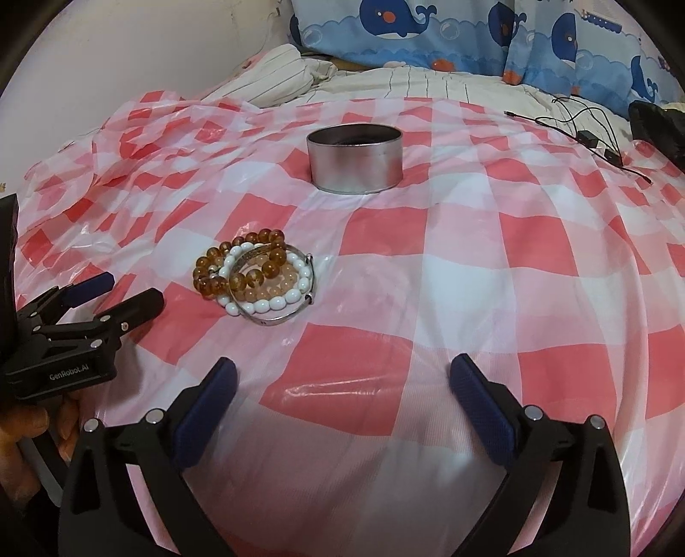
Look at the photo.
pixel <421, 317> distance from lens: 13.0 cm
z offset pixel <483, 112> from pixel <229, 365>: 28.0 cm
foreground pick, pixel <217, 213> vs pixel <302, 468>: pixel <302, 468>
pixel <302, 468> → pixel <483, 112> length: 59.1 cm
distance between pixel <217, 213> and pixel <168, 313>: 11.2 cm
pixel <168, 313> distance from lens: 14.6 cm
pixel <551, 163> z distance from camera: 20.7 cm
